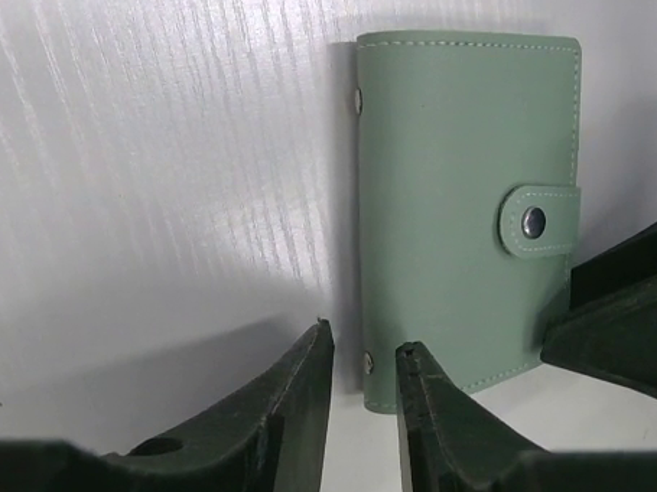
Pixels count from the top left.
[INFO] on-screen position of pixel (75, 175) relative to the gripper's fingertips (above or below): above
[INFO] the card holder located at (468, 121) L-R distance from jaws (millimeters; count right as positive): 28
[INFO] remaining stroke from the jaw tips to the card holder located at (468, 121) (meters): 0.05
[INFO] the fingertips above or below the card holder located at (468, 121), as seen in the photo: below
